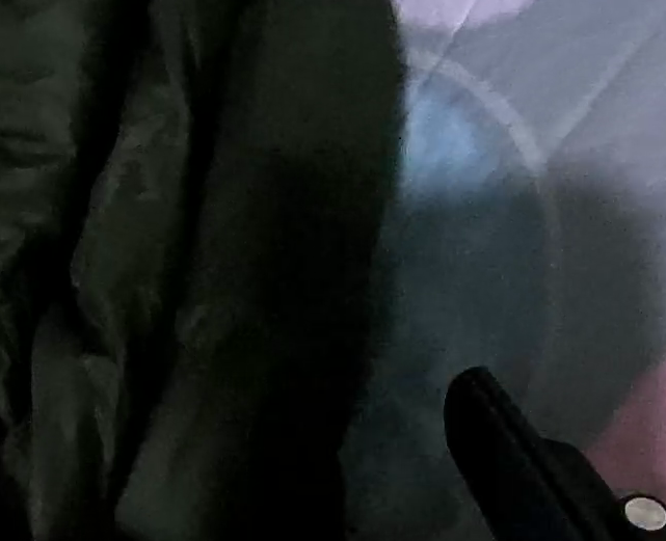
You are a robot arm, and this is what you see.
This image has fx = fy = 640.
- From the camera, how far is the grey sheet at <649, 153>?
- 0.132 m.
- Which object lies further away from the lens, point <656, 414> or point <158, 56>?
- Point <158, 56>.
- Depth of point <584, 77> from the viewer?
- 0.146 m.
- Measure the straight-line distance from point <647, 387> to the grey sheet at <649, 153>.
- 0.052 m.
